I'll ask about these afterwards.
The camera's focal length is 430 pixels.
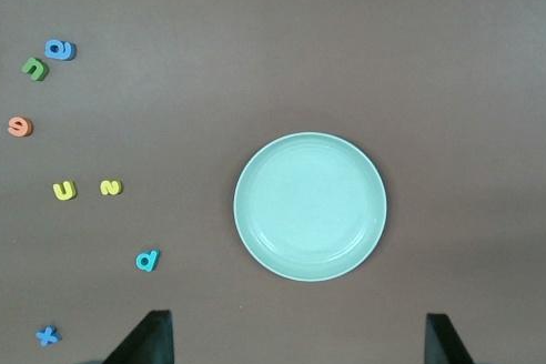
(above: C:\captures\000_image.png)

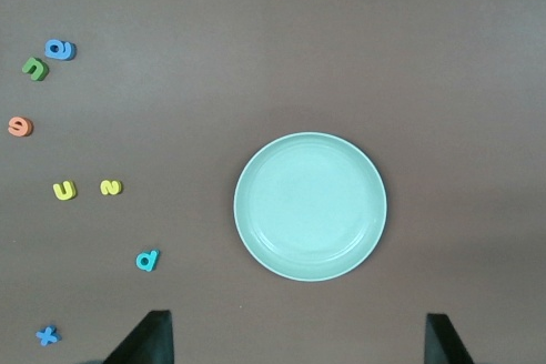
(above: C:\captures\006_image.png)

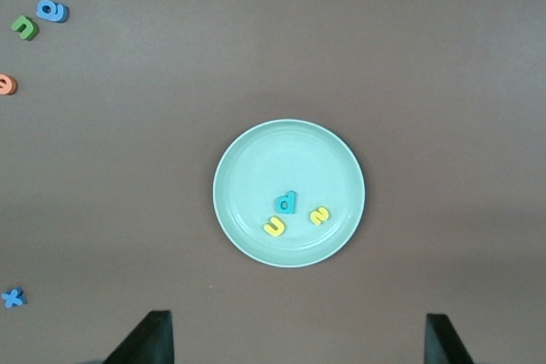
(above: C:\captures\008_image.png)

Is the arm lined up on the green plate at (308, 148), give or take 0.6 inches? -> No.
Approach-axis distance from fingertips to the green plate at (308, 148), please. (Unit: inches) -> 16.3 inches.
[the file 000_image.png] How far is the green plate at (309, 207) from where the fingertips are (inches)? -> 16.3 inches.
